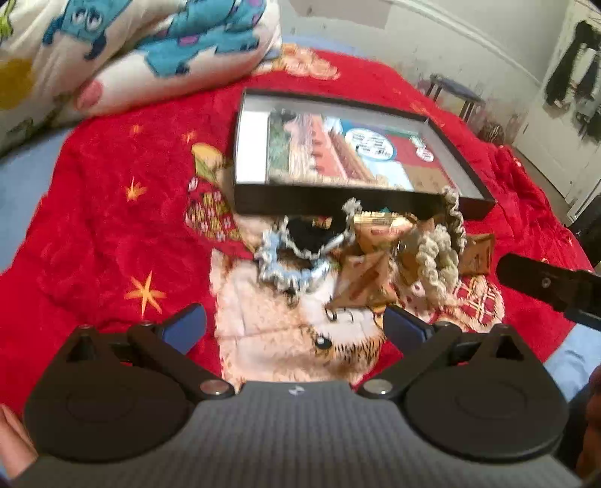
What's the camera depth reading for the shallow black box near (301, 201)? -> About 25.7 cm
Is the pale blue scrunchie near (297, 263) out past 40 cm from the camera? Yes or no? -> No
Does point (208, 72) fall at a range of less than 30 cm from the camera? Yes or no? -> No
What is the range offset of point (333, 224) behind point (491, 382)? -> About 18.6 cm
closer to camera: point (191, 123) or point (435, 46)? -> Point (191, 123)
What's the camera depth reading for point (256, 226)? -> About 25.6 cm
